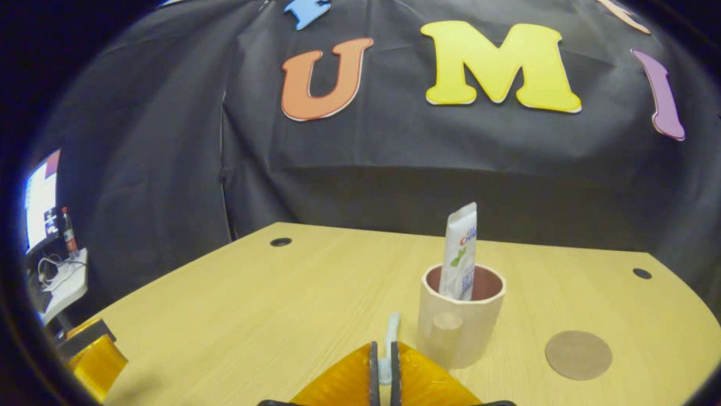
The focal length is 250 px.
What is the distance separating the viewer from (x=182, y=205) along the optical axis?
0.74 meters

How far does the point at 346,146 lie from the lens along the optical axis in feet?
2.12

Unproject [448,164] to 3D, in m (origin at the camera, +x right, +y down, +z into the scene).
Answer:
(0.193, -0.103, 0.533)

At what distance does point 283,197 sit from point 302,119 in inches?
11.12

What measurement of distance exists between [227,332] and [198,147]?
813 millimetres

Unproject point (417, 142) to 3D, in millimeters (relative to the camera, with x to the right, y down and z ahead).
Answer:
(129, -163, 560)

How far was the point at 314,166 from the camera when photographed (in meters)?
0.69

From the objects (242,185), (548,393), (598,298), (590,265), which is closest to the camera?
(548,393)

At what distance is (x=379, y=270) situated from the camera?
0.42 m

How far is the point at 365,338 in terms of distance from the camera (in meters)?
0.25

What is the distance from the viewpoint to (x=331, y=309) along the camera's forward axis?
30.9 cm

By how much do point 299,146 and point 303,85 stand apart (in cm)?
24.0

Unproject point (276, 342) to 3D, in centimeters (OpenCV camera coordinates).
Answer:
(-10.5, 17.9, 23.8)

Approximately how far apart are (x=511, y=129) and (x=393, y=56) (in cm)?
38.1

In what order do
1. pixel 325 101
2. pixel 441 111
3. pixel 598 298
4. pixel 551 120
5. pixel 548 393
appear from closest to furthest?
pixel 548 393, pixel 598 298, pixel 551 120, pixel 441 111, pixel 325 101

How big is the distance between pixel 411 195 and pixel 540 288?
1.209 feet

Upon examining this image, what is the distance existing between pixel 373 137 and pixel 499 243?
42.1 cm

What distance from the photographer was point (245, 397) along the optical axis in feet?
0.48

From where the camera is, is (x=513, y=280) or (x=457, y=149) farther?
(x=457, y=149)

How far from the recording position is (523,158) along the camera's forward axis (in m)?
0.45

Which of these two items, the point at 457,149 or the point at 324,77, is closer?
the point at 457,149

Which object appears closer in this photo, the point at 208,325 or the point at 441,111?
the point at 208,325

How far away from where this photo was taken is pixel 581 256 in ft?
1.25
